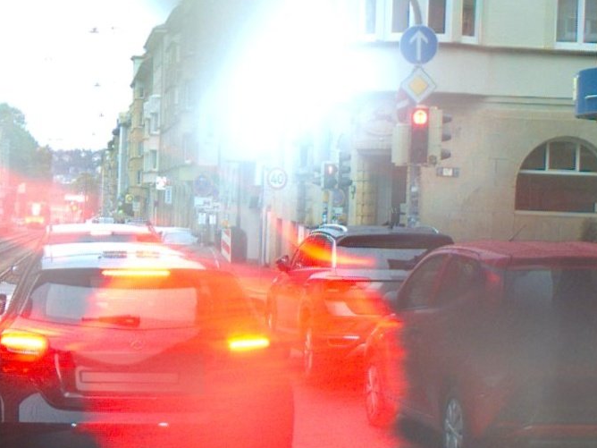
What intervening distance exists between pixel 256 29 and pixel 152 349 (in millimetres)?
50238

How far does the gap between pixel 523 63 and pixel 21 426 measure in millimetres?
29136

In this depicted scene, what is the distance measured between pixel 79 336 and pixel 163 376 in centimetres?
48

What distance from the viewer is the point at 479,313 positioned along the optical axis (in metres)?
9.47

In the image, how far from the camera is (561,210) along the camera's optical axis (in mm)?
35746

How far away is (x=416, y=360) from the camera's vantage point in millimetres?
10652

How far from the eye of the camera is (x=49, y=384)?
7.48 metres

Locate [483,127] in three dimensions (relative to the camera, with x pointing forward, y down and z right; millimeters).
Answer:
(35221, -2203, 4378)

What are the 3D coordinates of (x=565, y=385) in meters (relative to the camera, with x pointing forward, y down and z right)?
(9.26, 0.96, 1.65)

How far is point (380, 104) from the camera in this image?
35.3 m

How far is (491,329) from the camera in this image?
30.8ft

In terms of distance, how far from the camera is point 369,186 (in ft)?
118

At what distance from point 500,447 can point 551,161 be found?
26819 mm

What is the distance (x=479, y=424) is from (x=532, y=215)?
26608 mm

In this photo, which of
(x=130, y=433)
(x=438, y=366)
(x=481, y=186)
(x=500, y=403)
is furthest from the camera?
(x=481, y=186)

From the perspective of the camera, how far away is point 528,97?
116 feet

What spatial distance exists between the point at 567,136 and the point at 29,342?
2949 cm

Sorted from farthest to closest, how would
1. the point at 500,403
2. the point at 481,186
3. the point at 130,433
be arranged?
the point at 481,186 > the point at 500,403 > the point at 130,433

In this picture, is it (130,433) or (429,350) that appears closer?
(130,433)

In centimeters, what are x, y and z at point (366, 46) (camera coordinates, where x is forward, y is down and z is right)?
(3508, -406, 162)

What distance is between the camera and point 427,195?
115ft

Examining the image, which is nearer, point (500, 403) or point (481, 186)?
point (500, 403)

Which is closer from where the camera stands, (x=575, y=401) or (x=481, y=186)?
(x=575, y=401)
